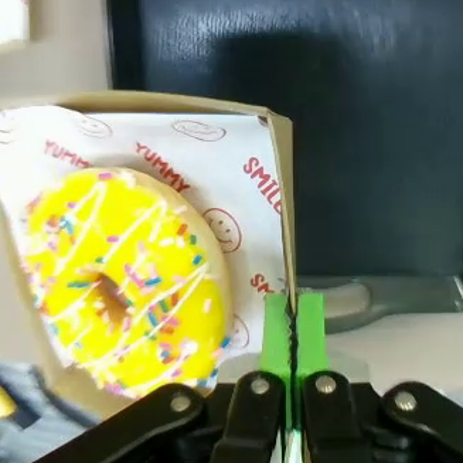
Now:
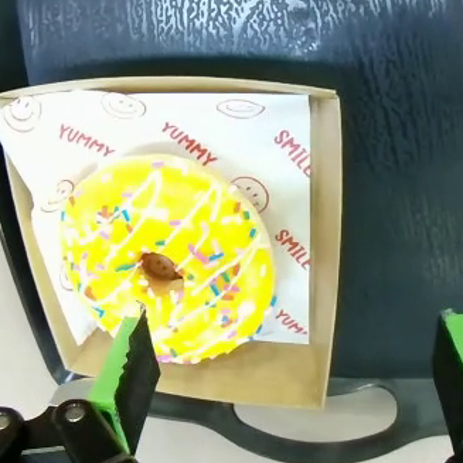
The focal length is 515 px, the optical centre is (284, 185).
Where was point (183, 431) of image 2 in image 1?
hidden
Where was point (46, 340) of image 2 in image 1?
hidden
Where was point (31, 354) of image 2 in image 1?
hidden
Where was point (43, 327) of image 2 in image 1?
hidden
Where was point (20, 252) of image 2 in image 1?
hidden
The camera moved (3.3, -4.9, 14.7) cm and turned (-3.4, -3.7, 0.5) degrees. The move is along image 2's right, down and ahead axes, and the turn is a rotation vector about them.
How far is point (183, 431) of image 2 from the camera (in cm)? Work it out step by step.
Match in image 1: hidden, so can't triangulate
Depth ≈ 29.7 cm
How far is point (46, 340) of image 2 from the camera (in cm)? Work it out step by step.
Match in image 1: hidden, so can't triangulate
Depth ≈ 24.0 cm
